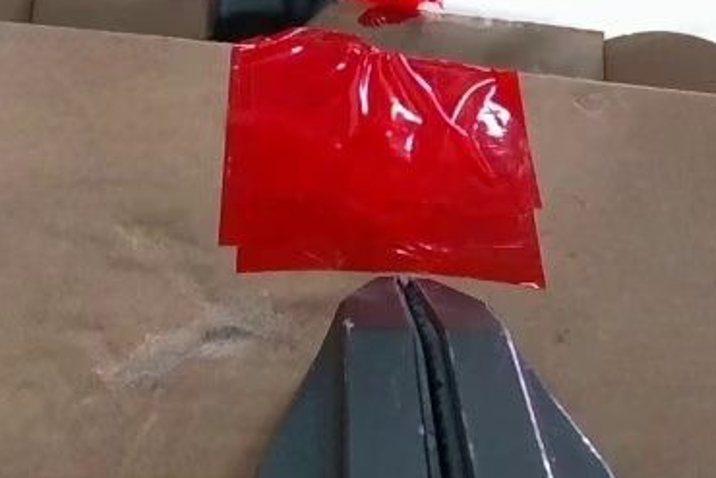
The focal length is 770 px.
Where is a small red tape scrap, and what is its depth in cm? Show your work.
Location: (378, 161)
Edges: (227, 148), (530, 162)
Span in the image = sqrt((530 - 227)^2 + (162 - 148)^2) = 303 px
Actual span ≈ 4.8 cm
Distance from the camera = focal length * actual span / span in the image = 770 * 4.8 / 303 = 12.2 cm
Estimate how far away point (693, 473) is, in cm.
10.0
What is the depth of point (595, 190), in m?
0.12
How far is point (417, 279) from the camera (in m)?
0.10
